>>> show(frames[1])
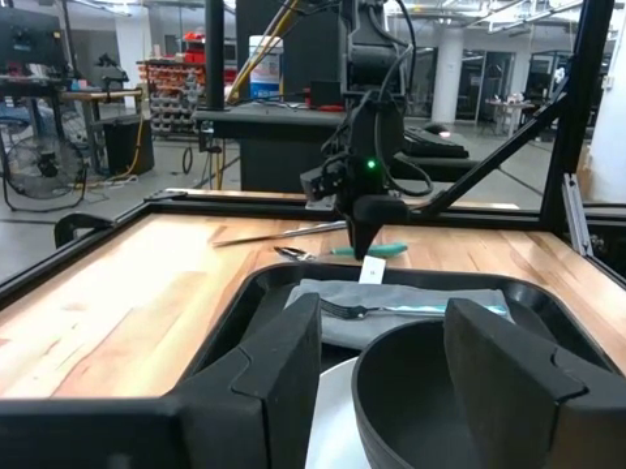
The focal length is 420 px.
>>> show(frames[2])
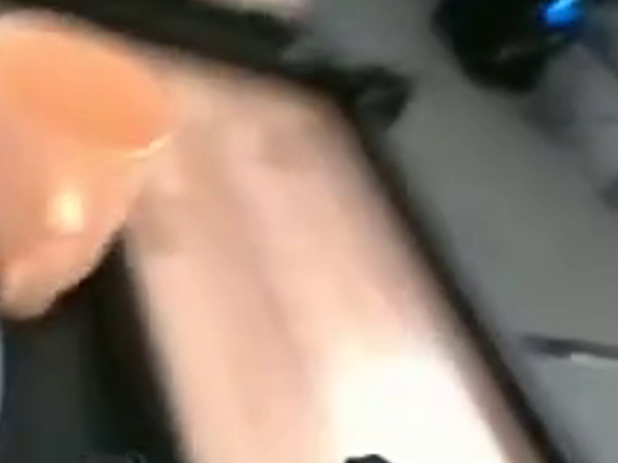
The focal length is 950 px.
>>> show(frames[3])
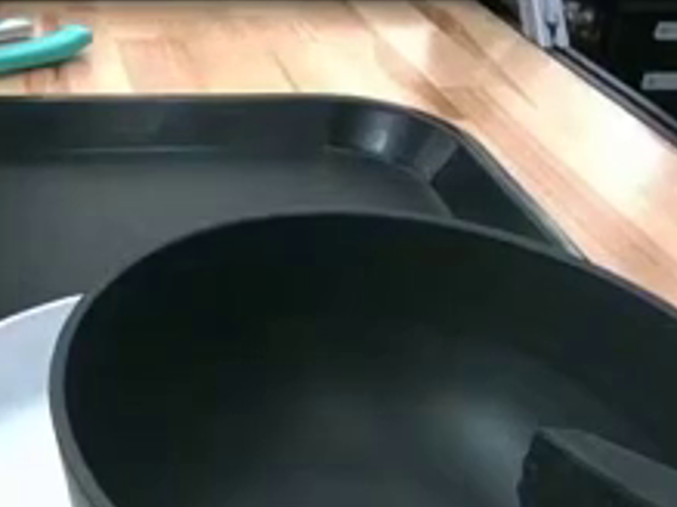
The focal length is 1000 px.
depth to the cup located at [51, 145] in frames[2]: 35cm
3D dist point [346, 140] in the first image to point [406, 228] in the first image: 29cm
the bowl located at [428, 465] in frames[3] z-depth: 28cm
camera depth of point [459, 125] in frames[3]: 57cm
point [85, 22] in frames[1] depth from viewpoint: 461cm
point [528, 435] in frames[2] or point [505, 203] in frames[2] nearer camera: Point [528, 435] in frames[2]
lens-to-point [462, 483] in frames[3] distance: 28cm
